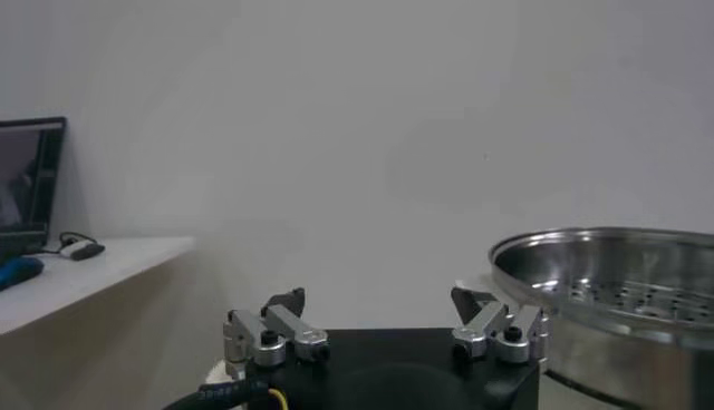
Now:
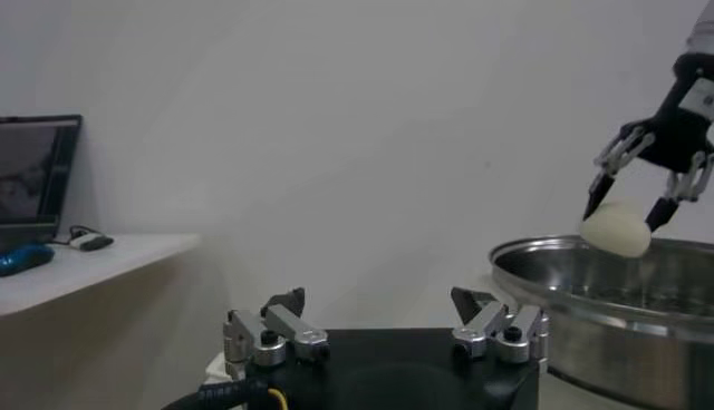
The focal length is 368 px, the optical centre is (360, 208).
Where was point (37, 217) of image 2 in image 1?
[25, 225]
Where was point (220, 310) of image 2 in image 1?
[219, 310]
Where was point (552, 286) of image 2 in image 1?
[552, 281]
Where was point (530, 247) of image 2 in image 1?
[530, 242]
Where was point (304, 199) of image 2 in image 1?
[298, 197]
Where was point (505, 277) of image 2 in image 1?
[506, 279]
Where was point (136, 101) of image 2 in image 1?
[121, 102]
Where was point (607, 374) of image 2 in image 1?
[610, 380]
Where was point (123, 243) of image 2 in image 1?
[116, 249]
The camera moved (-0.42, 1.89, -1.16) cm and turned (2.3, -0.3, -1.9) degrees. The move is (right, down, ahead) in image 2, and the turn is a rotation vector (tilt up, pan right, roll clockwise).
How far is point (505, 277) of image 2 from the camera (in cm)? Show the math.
Same point in image 1: (506, 279)
Lens distortion: small
Without the rotation = (506, 279) rotated by (-2.3, 0.3, 1.9) degrees = (507, 300)
Disparity in y = 300 − 277 = 23 px
Pixels from centre = 300 − 208 = 92 px
Depth = (focal length × move down − pixels from centre × move ahead) / disparity = (368 × 1.89 − 92 × (-1.16)) / 23 = (695.52 − (-106.72)) / 23 = 802.24 / 23 = 34.9 cm
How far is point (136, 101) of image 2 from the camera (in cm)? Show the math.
Same point in image 1: (121, 102)
Lens distortion: small
Without the rotation = (121, 102) rotated by (-2.3, 0.3, 1.9) degrees = (130, 110)
Disparity in y = 110 − 101 = 9 px, too small to triangulate
Depth ≈ 66.6 cm
